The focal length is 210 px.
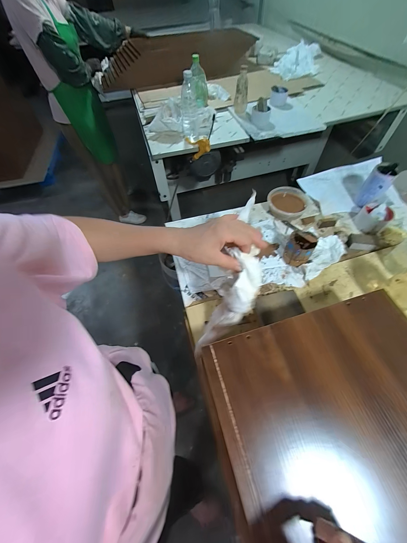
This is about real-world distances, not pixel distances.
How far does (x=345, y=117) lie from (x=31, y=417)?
1429mm

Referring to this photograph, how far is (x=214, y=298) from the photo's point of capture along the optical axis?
1.736 ft

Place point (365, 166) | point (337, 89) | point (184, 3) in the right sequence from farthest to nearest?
point (184, 3) → point (337, 89) → point (365, 166)

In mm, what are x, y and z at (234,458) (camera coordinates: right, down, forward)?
(41, 238, 281)

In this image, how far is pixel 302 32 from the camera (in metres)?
1.846

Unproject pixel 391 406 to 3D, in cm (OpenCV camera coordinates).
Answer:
(26.9, 19.2, 30.5)

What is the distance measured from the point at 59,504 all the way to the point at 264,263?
0.533 m

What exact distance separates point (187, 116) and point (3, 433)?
1.042 m

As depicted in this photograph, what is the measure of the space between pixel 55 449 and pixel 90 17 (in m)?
1.831

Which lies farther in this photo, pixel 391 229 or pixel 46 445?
pixel 391 229

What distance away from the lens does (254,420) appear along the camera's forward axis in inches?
11.77

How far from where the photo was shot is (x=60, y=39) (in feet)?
3.144

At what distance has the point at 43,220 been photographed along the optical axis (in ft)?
0.976

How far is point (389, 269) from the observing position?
0.539 meters

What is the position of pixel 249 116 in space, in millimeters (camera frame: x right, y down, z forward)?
(215, -716, 963)

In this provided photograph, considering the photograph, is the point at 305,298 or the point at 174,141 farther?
the point at 174,141

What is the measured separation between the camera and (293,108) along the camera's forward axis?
100.6 centimetres

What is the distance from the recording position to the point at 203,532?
3.043ft

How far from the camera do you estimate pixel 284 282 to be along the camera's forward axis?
0.531 meters

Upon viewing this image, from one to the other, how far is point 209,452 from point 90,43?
228.9 centimetres

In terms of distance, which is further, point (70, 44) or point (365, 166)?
point (70, 44)

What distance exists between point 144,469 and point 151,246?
31.9cm

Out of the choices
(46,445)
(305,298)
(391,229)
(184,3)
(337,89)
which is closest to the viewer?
(46,445)
